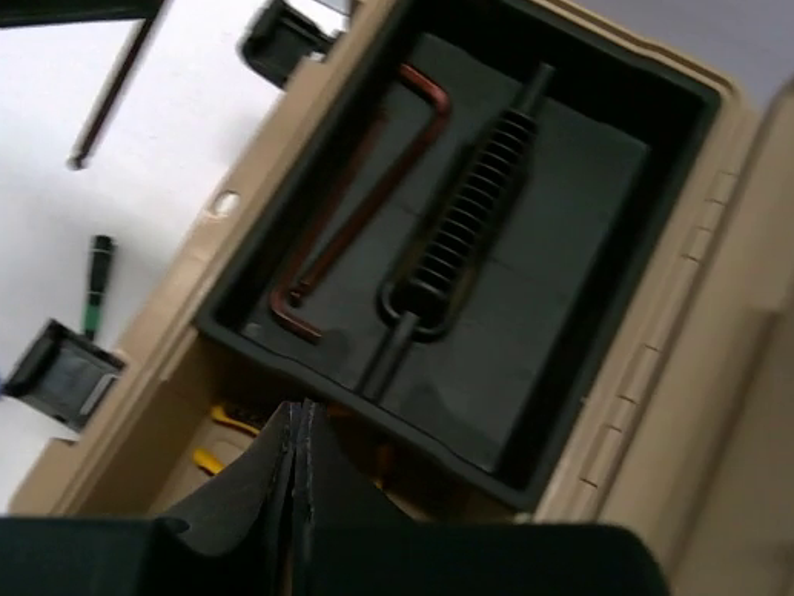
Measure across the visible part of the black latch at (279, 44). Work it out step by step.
Physical size ≈ 4.9 cm
Opposite edges: (256, 71), (305, 17)
Size in the image = √((305 - 256)² + (71 - 17)²) = 73 px
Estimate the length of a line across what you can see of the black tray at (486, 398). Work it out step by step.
Physical size ≈ 19.7 cm
Opposite edges: (309, 146), (626, 305)
Size in the image = √((626 - 309)² + (305 - 146)²) = 355 px
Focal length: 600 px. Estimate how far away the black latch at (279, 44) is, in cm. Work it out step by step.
Depth = focal length · physical size / size in the image = 600 · 4.9 / 73 = 40.3 cm
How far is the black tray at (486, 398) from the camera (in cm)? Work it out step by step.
Depth = focal length · physical size / size in the image = 600 · 19.7 / 355 = 33.3 cm
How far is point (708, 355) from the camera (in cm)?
30.5
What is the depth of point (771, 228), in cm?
31.9
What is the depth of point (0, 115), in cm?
52.5
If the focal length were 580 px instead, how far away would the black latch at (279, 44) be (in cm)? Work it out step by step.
Depth = focal length · physical size / size in the image = 580 · 4.9 / 73 = 38.9 cm
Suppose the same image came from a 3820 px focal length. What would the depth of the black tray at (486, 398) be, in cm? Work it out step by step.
Depth = focal length · physical size / size in the image = 3820 · 19.7 / 355 = 212.0 cm
